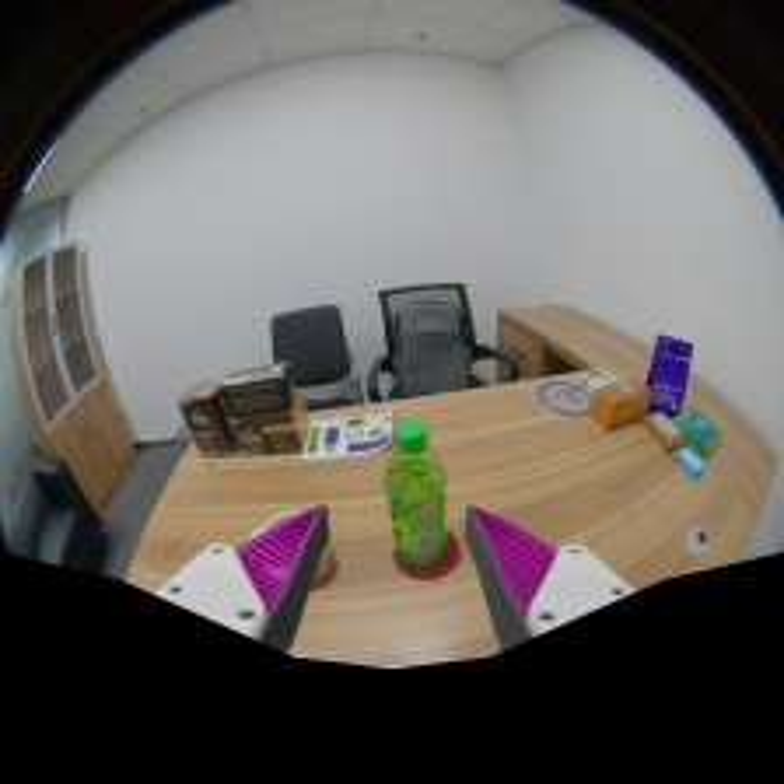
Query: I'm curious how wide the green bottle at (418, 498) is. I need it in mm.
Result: ~54 millimeters
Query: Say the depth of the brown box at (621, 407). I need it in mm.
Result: ~489 millimeters
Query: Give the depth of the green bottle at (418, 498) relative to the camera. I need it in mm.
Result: ~275 millimeters
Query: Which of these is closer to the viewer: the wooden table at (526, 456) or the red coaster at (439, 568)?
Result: the red coaster
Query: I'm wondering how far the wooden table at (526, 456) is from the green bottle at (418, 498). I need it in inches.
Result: ~12.3 inches
